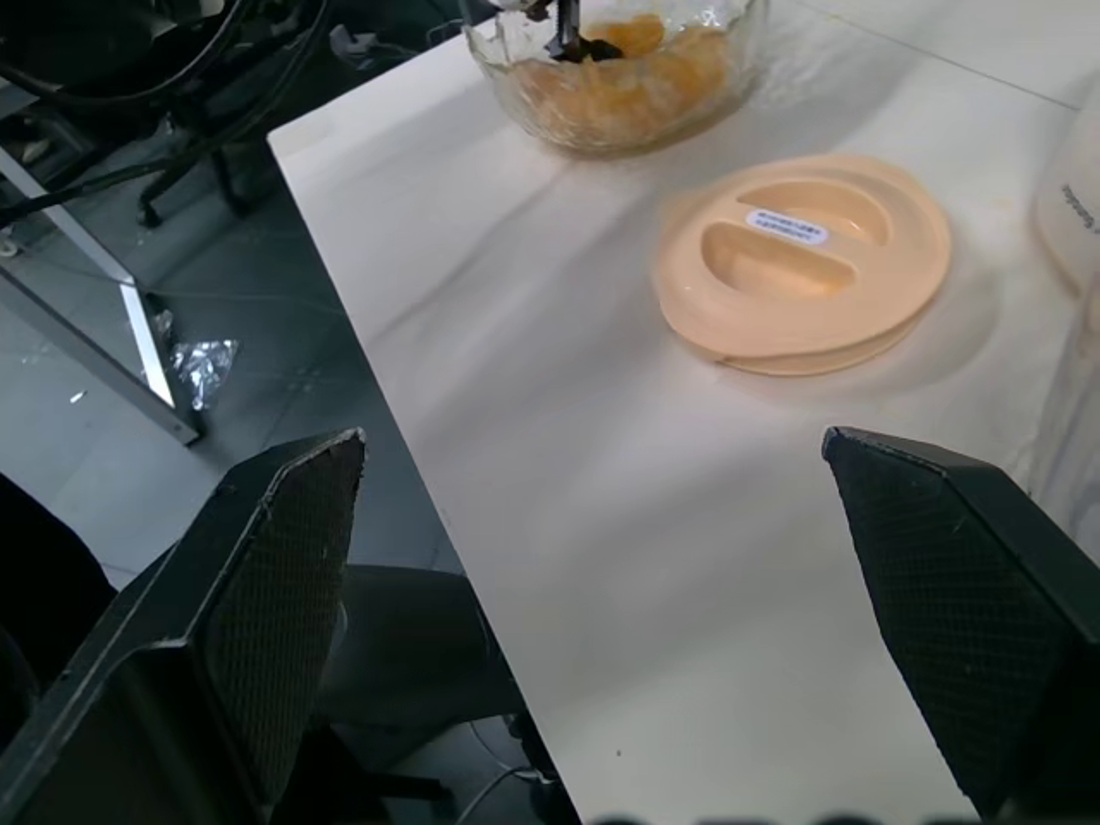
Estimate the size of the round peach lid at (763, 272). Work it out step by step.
True span ≈ 12.6 cm
Opposite edges: (657, 290), (950, 242)
Span in pixels = √((950 - 657)² + (290 - 242)²) = 297 px
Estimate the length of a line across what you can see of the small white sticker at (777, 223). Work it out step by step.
True span ≈ 3.7 cm
Opposite edges: (748, 215), (825, 238)
Span in pixels = √((825 - 748)² + (238 - 215)²) = 80 px
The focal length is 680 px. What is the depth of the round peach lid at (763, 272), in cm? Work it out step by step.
Distance from the camera = focal length × true span / span in pixels = 680 × 12.6 / 297 = 28.8 cm
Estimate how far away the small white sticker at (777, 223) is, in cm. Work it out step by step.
Distance from the camera = focal length × true span / span in pixels = 680 × 3.7 / 80 = 31.4 cm
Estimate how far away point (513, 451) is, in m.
0.308
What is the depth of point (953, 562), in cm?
7.1
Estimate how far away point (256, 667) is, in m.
0.064
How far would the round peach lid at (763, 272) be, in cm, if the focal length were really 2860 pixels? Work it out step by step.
Distance from the camera = focal length × true span / span in pixels = 2860 × 12.6 / 297 = 121.3 cm
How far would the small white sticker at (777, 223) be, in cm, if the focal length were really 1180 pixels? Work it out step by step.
Distance from the camera = focal length × true span / span in pixels = 1180 × 3.7 / 80 = 54.6 cm
